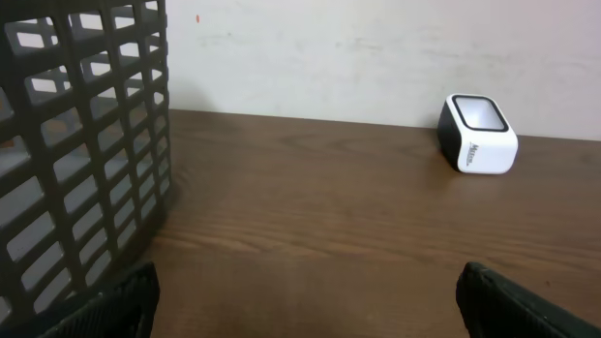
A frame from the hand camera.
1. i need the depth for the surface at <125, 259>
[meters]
About 0.273 meters.
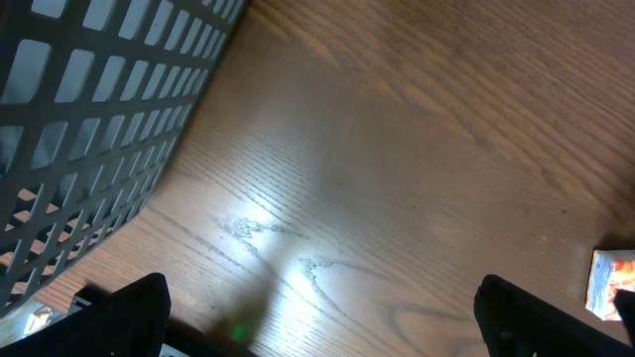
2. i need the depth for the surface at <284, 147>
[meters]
About 0.358 meters.
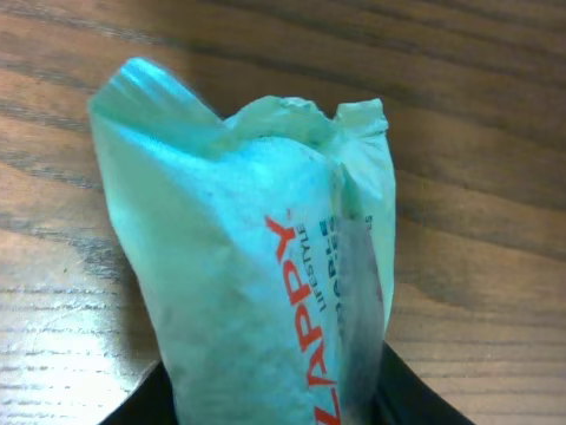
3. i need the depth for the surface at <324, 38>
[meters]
About 0.099 meters.
